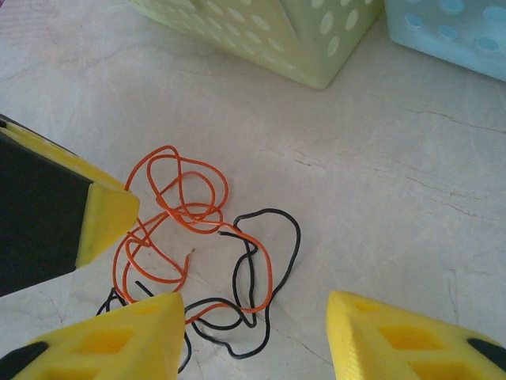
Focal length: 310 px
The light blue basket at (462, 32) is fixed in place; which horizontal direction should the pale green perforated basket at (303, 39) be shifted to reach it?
right
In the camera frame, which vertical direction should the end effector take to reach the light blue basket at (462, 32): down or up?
up
